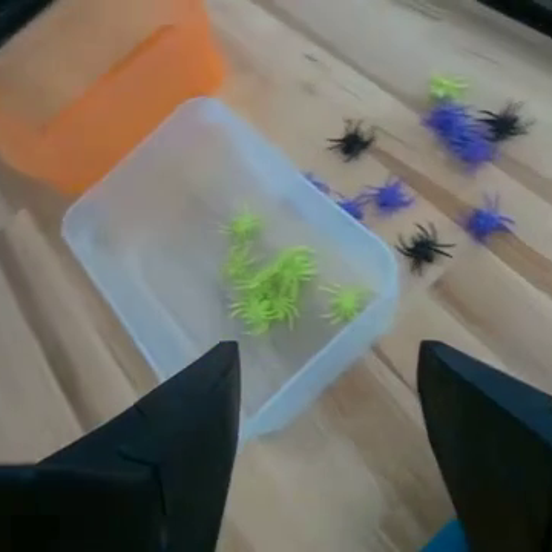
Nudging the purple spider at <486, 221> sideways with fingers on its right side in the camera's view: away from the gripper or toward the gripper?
toward the gripper
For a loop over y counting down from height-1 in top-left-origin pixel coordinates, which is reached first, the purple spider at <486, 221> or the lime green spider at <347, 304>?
the lime green spider
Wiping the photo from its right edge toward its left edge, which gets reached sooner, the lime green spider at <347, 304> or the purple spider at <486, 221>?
the purple spider
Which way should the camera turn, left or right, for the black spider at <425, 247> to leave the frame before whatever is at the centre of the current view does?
left
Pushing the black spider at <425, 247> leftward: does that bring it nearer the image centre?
yes
